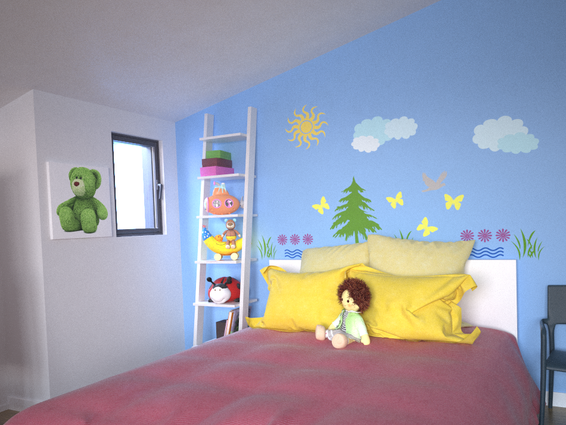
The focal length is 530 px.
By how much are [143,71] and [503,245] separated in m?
2.28

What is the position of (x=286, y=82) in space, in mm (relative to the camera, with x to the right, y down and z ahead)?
(26, -871, 3607)

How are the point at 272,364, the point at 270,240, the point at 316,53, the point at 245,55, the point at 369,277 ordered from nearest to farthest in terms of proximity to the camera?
the point at 272,364, the point at 369,277, the point at 245,55, the point at 316,53, the point at 270,240

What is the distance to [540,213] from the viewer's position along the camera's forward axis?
2869 mm

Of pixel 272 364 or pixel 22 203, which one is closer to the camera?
pixel 272 364

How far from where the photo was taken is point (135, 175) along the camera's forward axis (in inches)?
147

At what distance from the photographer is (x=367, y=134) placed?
334 centimetres

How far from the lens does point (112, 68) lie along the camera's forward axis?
9.77 ft

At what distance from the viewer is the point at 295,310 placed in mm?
2775

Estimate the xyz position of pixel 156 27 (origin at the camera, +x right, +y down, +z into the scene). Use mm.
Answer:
(-624, -909, 2672)

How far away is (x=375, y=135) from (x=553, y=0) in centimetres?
116

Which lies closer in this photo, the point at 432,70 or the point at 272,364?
the point at 272,364

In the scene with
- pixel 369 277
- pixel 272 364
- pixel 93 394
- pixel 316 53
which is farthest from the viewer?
pixel 316 53

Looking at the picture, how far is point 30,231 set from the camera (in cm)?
301

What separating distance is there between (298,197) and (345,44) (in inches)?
40.0

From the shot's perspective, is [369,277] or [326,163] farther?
[326,163]

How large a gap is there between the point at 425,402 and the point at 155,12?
6.78 feet

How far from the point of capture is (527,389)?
94.5 inches

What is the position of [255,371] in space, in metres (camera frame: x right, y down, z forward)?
(-0.11, 0.63, 2.05)

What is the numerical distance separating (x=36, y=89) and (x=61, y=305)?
1.23 metres

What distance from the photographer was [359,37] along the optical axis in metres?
3.37

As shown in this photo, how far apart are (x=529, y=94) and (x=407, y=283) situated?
1.28m

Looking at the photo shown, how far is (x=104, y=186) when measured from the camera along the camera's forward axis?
11.1ft
